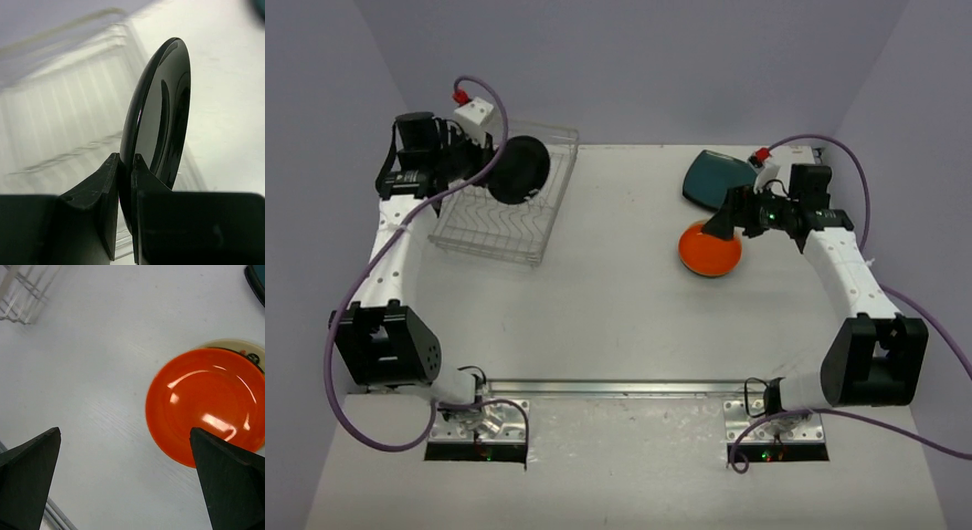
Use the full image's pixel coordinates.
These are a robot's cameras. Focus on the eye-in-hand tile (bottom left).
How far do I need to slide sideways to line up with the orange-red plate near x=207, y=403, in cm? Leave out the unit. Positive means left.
-10.9
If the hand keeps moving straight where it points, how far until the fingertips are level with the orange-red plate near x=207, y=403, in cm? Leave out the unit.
10.4
